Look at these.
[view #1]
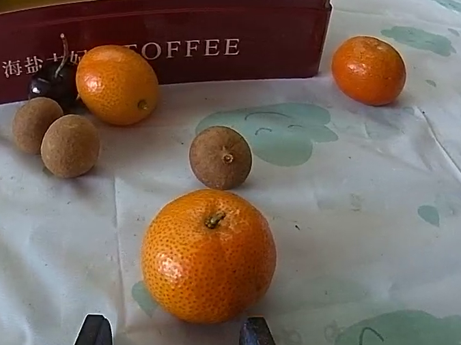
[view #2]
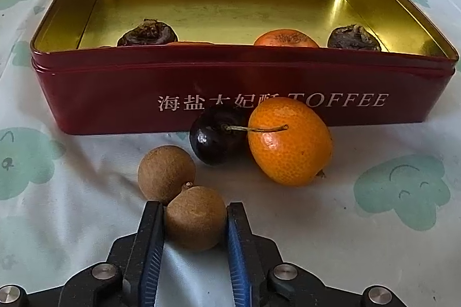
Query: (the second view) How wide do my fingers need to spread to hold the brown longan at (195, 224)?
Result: The brown longan at (195, 224) has a width of 0.022 meters.
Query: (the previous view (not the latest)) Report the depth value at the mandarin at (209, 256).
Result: The mandarin at (209, 256) sits 0.113 meters from the camera.
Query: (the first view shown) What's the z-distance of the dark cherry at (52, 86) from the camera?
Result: The distance from the camera to the dark cherry at (52, 86) is 0.183 meters.
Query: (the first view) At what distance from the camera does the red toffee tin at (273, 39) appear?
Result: The red toffee tin at (273, 39) appears at a camera distance of 0.202 meters.
